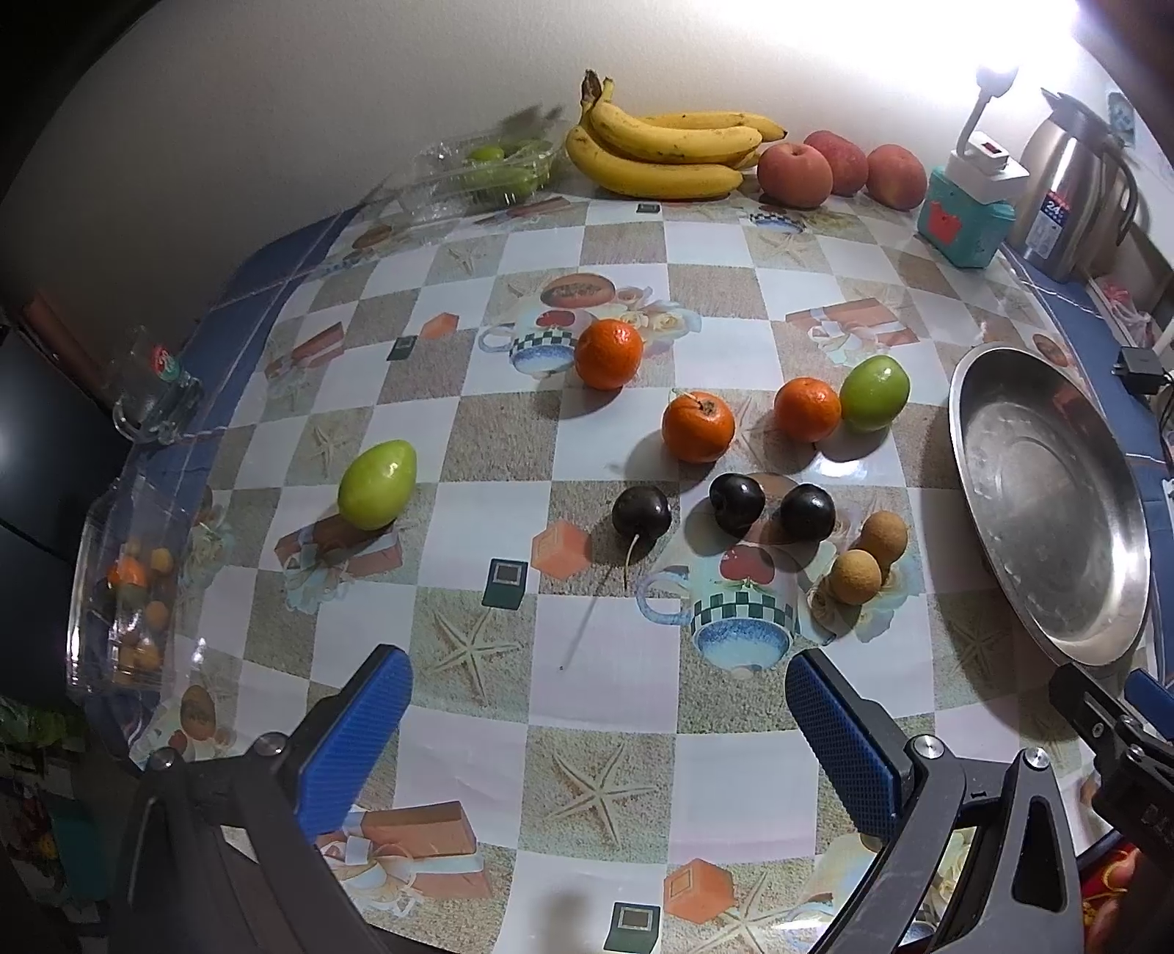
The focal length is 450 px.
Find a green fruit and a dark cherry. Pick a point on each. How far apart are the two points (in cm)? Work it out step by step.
Green fruit: pixel (376, 485), depth ≈ 21.6 cm
Dark cherry: pixel (735, 494), depth ≈ 20.3 cm
Difference in the image plane ≈ 18.0 cm
Depth difference = 21.6 - 20.3 = 1.3 cm
Total distance = √(difference in the image plane² + depth difference²) = √(18.0² + 1.3²) = 18.0 cm
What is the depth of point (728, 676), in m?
0.19
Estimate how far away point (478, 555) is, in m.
0.23
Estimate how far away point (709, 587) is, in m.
0.21
